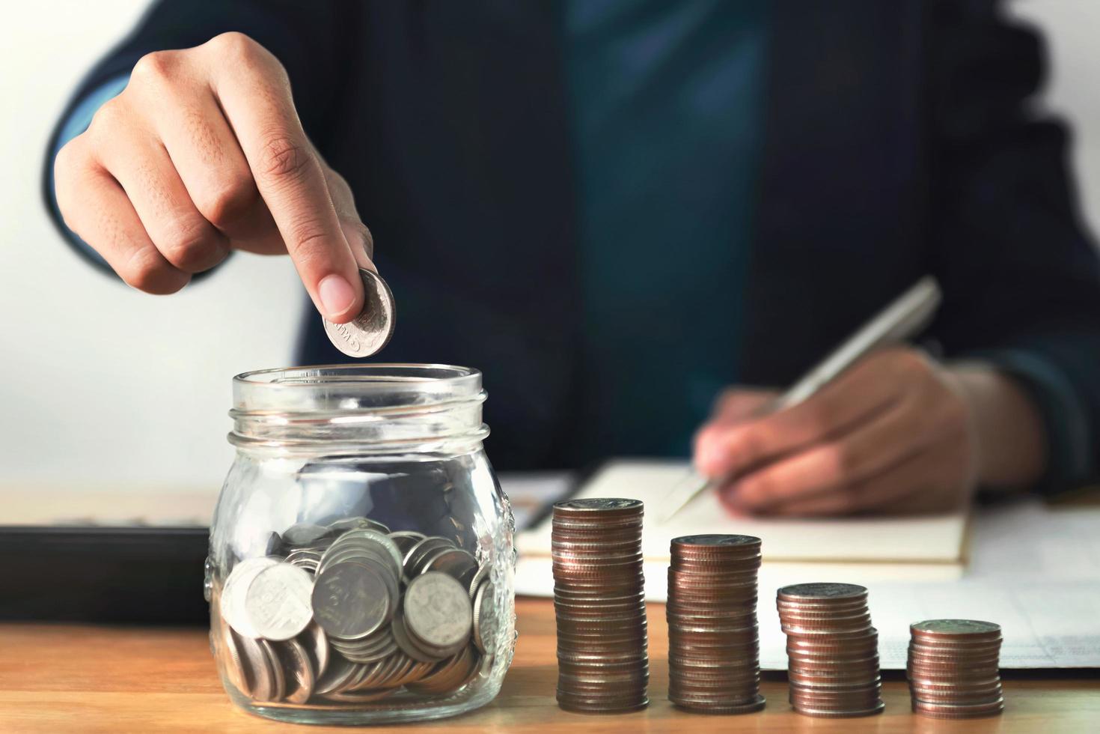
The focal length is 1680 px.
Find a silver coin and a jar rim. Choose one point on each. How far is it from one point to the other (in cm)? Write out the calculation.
Silver coin: at (367, 320), depth ~ 45.1 cm
Jar rim: at (357, 406), depth ~ 42.0 cm
Offset across the image ~ 2.2 cm
Depth offset = 45.1 - 42.0 = 3.1 cm
Straight-line distance = sqrt(offset across the image**2 + depth offset**2) = sqrt(2.2**2 + 3.1**2) = 3.8 cm
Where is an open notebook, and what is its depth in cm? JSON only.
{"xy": [780, 537], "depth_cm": 61.6}
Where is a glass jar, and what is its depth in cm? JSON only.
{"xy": [361, 546], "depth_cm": 40.4}
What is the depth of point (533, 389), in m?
0.92
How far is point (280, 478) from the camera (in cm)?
42.5
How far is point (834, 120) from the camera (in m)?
0.95
